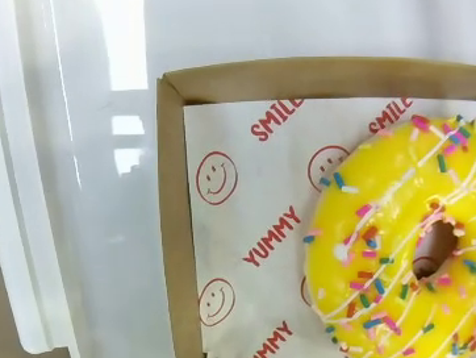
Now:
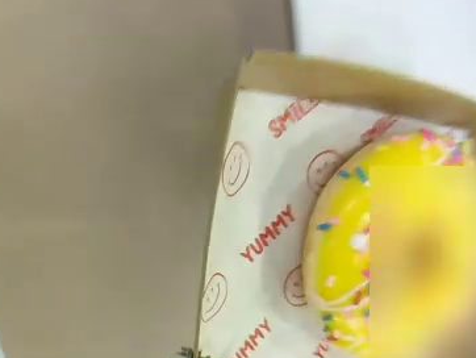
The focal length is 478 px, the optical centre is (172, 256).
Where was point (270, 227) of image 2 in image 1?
moved
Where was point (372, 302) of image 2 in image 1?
moved
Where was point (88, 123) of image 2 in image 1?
out of view
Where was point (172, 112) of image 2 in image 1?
out of view
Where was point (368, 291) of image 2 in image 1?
moved
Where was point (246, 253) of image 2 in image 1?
moved
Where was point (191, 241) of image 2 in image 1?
out of view
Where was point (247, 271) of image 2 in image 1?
moved
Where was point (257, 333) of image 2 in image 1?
moved
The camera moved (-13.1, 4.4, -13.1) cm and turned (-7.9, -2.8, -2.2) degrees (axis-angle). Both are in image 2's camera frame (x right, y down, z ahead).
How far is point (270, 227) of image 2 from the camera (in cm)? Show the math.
Match in image 1: it moved, so can't triangulate
Estimated depth ≈ 15.5 cm
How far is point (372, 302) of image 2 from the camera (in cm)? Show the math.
Match in image 1: it moved, so can't triangulate
Estimated depth ≈ 15.6 cm
